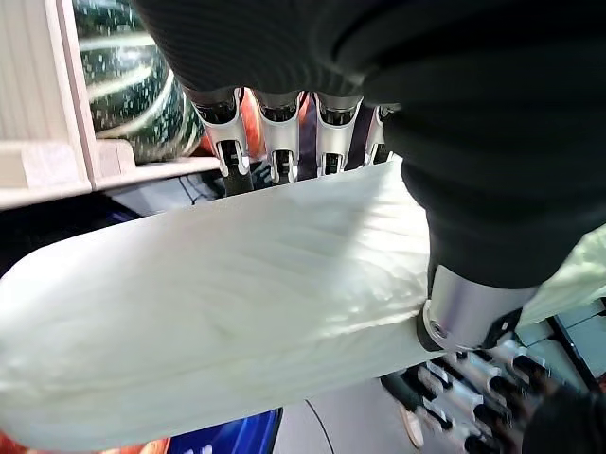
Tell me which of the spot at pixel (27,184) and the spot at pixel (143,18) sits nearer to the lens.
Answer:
The spot at pixel (143,18).
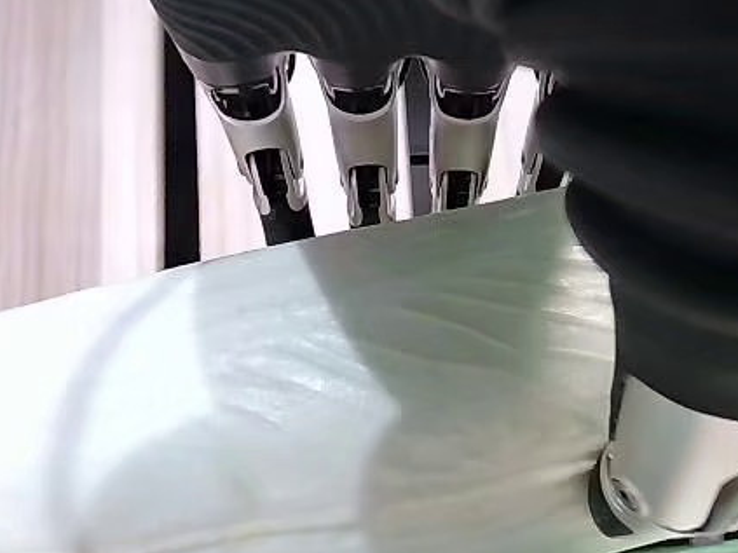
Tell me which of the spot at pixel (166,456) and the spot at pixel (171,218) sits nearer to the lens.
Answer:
The spot at pixel (166,456).
